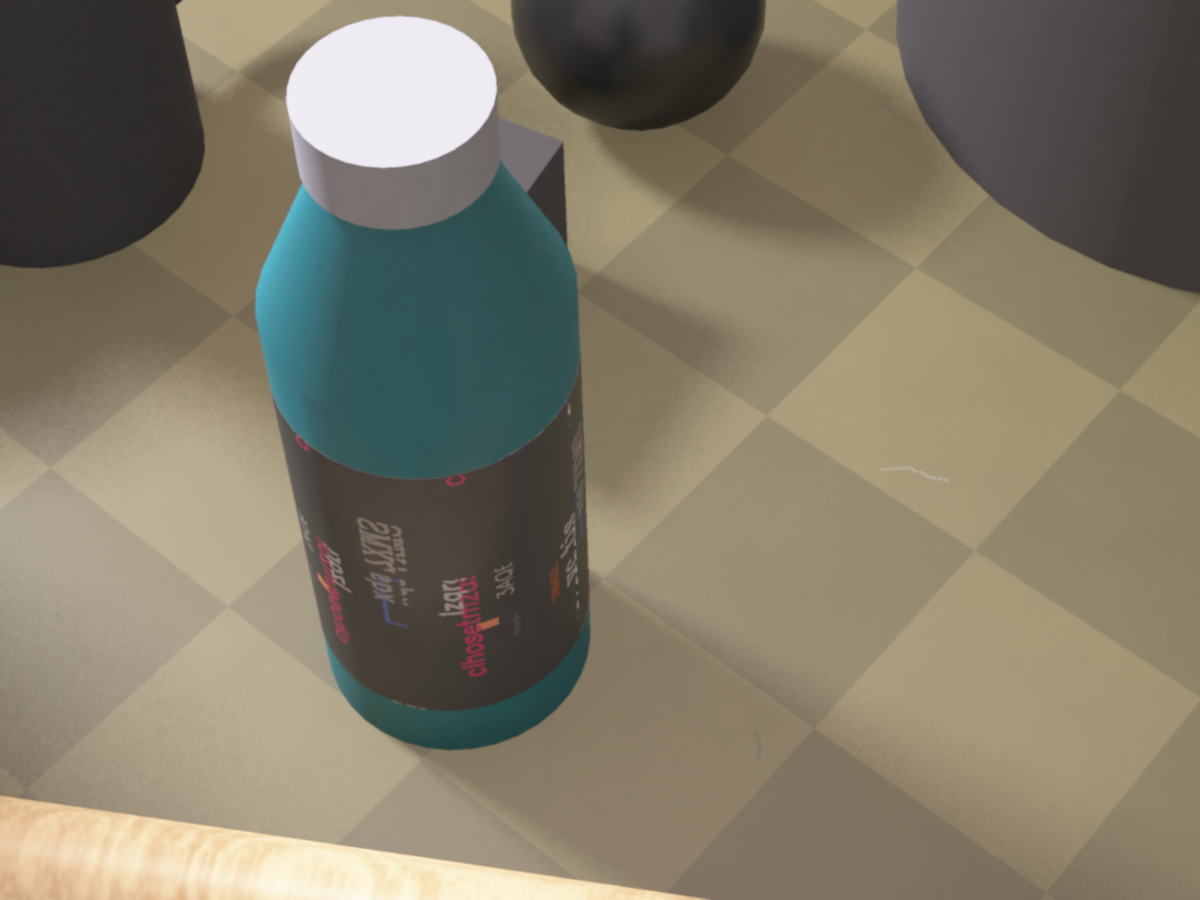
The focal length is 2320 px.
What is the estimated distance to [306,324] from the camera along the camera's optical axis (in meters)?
0.351

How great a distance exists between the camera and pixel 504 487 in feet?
1.223

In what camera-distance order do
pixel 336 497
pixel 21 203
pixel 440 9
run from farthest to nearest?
1. pixel 440 9
2. pixel 21 203
3. pixel 336 497

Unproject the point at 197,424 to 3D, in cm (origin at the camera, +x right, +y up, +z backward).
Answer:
(-8.4, 0.5, -48.2)

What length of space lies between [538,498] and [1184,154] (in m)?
0.168

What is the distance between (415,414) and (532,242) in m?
0.032

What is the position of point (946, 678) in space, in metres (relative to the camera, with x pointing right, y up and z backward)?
(0.066, -0.044, -0.443)

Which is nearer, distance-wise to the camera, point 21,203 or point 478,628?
point 478,628

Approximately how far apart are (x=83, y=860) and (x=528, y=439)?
0.357 ft

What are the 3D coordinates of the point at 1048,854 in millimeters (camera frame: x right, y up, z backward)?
(82, -73, -421)

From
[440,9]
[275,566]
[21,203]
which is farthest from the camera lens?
[440,9]

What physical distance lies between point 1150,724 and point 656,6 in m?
0.178

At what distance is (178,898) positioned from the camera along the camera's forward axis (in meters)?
0.393

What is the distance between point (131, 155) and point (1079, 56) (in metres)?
0.198

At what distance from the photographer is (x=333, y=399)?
1.160 feet

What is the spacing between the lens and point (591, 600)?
0.455 meters

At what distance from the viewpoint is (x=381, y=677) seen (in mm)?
420

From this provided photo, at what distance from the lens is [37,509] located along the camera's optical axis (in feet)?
1.542

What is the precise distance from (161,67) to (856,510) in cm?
17.3

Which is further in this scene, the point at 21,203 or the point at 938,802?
the point at 21,203

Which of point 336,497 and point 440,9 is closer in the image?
point 336,497

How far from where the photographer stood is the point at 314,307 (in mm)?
348

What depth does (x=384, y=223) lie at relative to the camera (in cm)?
33.2
